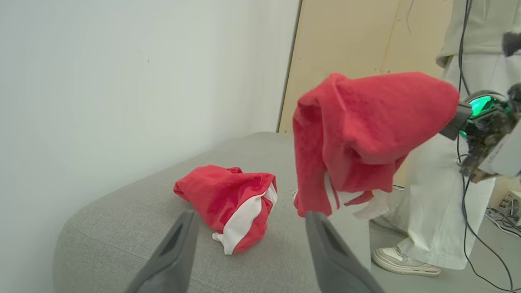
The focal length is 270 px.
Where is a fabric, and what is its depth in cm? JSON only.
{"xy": [232, 196], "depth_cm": 41.1}
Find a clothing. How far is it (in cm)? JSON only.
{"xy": [503, 7], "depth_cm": 62.0}
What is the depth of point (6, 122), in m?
0.416
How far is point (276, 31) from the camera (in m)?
1.387
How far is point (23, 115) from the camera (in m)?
0.436
